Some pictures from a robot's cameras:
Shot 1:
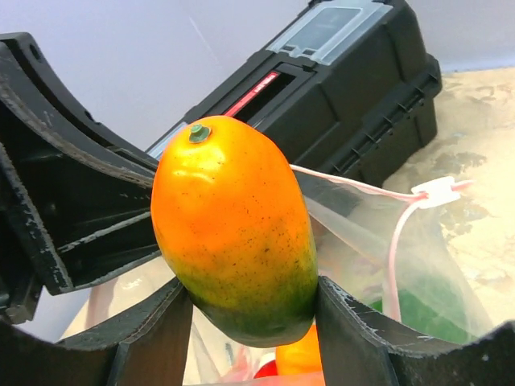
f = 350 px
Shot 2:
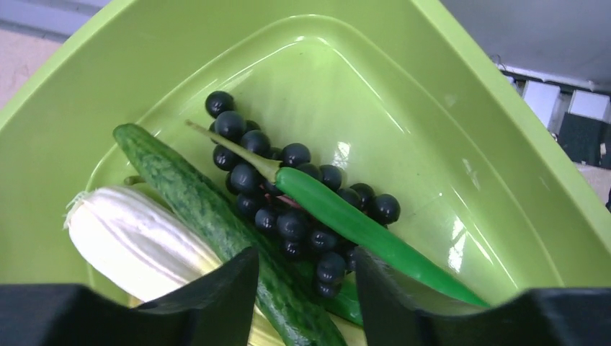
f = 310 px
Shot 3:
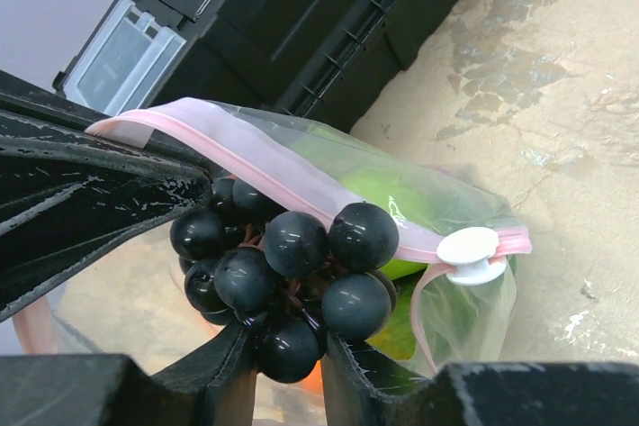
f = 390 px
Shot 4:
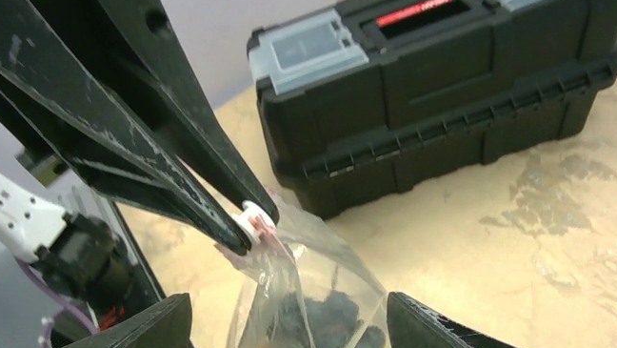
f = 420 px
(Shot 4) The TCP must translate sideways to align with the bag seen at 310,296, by 9 mm to the right.
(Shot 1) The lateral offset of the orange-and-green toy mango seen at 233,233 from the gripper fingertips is 5 mm to the left.
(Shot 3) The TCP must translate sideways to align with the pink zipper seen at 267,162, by 5 mm to the left.
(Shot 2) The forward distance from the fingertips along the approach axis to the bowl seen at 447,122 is 63 mm.
